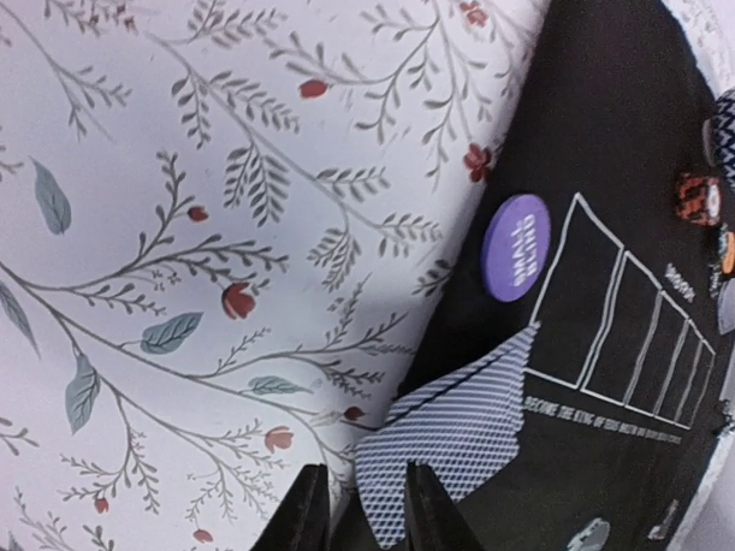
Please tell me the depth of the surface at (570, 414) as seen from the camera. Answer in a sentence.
Its depth is about 8.8 inches.
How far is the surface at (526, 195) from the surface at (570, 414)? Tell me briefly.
Roughly 5.9 inches in a straight line.
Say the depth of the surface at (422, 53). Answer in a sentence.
The depth is 6.1 inches.
